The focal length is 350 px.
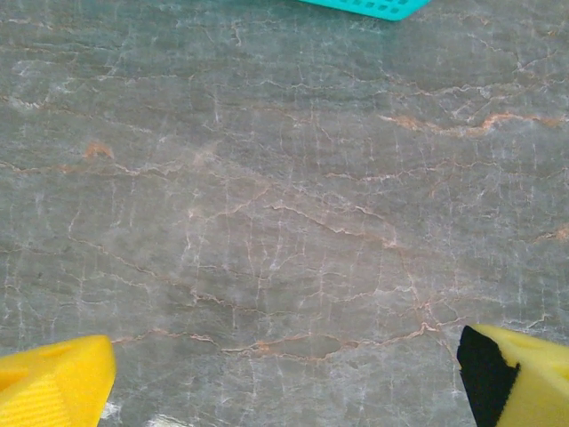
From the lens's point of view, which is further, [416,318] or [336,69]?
[336,69]

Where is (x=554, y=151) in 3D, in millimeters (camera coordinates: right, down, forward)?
(242, -55, 305)

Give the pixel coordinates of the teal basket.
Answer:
(364, 7)

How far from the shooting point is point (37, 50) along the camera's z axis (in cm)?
24.9

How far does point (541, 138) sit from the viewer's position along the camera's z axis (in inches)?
12.02

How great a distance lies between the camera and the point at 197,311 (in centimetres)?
24.0

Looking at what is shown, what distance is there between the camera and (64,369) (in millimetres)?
76

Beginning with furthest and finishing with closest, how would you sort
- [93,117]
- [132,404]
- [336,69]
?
1. [336,69]
2. [93,117]
3. [132,404]

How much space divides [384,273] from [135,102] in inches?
8.82

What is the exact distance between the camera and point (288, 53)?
0.279m

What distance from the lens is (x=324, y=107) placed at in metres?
0.277

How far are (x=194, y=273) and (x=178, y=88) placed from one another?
137 millimetres

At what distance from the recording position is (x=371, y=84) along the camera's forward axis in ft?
0.939

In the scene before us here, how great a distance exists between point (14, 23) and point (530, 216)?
16.79 inches

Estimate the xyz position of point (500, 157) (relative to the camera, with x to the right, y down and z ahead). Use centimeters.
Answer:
(18.8, -4.9, 29.6)

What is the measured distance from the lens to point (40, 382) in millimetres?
69

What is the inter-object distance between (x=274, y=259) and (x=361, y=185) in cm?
8.9

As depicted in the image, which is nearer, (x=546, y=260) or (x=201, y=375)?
(x=201, y=375)
